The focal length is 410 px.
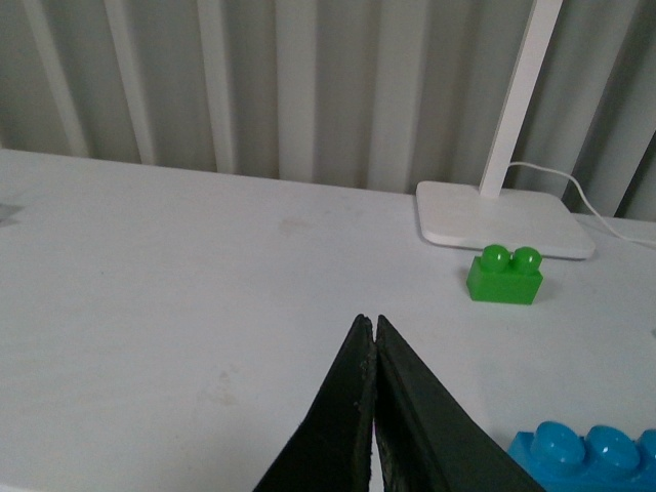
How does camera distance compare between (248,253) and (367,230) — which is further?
(367,230)

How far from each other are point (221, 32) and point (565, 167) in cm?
54.5

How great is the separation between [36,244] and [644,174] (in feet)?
2.777

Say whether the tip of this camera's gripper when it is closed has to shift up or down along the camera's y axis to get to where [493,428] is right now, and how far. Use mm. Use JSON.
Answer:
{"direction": "down", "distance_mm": 114}

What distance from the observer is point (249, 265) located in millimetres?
467

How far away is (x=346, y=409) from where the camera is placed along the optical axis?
6.8 cm

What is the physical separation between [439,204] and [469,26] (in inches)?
9.73

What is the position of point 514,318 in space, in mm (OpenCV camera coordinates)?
(187, 67, 409)

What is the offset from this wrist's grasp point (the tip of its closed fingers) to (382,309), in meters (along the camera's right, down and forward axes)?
(0.045, 0.039, 0.311)

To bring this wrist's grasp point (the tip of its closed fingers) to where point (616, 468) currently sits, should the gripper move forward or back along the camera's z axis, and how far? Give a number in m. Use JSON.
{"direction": "forward", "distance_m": 0.130}

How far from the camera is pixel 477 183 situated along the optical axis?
665 mm

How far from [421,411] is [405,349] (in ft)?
0.060

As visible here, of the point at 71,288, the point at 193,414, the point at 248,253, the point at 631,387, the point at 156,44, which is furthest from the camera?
the point at 156,44

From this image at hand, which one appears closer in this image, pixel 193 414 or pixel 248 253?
pixel 193 414

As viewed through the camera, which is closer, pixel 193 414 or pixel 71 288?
pixel 193 414

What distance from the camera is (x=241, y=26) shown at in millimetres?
598

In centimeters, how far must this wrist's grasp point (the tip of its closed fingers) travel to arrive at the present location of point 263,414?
23.6

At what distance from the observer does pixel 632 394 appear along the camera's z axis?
337 millimetres

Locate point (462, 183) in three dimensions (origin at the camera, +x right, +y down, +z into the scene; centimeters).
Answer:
(22.5, -11.3, 68.1)

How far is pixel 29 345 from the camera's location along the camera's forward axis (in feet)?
1.153

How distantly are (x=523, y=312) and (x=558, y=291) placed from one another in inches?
2.62

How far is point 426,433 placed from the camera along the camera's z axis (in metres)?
0.064

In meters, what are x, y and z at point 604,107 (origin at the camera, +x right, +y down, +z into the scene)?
(0.408, -0.214, 0.598)

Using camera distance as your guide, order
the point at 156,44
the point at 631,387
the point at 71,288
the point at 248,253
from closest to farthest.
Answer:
the point at 631,387 → the point at 71,288 → the point at 248,253 → the point at 156,44

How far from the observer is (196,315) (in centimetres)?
39.4

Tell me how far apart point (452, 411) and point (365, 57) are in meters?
0.617

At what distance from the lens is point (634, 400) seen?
332mm
